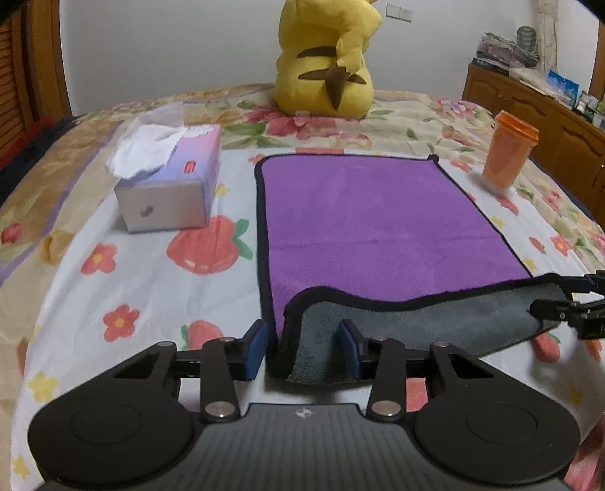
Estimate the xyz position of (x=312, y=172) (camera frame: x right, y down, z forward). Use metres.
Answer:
(0.008, -0.115, 0.351)

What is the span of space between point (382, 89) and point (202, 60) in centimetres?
109.0

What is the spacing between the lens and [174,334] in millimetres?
181

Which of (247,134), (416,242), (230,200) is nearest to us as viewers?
(416,242)

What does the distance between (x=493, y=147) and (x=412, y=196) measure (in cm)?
20.5

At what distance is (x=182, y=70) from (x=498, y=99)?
186.0 cm

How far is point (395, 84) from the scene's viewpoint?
145.0 centimetres

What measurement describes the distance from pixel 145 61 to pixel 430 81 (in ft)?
5.75

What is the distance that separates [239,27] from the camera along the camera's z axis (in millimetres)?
1060

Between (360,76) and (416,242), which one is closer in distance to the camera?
(416,242)

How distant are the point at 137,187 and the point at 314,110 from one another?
46.2cm

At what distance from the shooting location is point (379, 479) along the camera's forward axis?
3.8 cm

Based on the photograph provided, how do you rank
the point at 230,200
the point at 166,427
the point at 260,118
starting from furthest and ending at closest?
the point at 260,118 → the point at 230,200 → the point at 166,427

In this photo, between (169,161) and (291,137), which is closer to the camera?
(169,161)

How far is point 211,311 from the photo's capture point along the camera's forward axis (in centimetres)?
19.9

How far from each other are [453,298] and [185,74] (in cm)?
165.0

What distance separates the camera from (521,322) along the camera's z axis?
19.1cm

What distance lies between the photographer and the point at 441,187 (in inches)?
14.27

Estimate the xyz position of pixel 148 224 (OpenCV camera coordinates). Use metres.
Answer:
(-0.157, -0.038, 0.247)

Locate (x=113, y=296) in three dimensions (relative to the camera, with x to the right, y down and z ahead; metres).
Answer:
(-0.162, 0.029, 0.195)

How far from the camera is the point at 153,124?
10.54 inches

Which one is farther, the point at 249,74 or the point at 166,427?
the point at 249,74

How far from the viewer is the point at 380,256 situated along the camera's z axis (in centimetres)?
25.0
